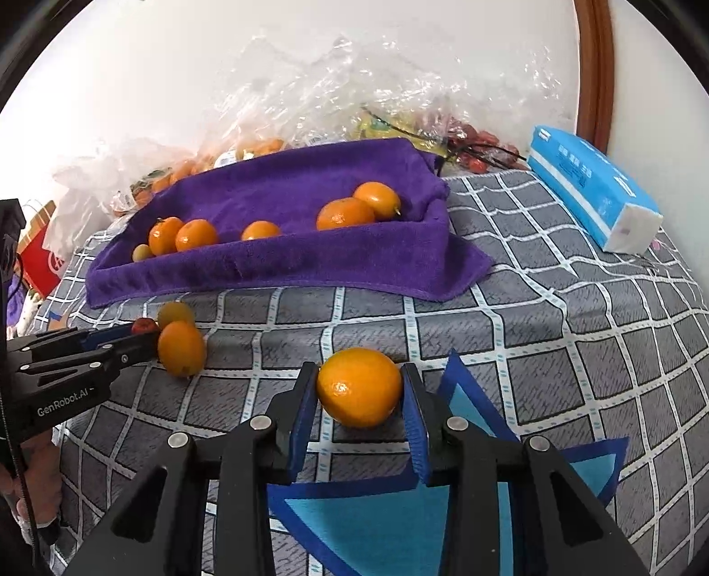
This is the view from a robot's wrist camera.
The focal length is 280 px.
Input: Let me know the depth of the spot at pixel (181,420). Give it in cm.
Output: 12.1 centimeters
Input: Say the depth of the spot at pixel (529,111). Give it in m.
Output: 0.310 meters
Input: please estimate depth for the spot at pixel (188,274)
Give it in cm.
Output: 18.4 centimeters
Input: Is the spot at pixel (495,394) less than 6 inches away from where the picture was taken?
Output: yes
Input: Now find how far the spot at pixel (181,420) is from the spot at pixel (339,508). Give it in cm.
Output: 9.9 centimeters
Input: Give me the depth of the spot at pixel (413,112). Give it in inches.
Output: 11.8 inches
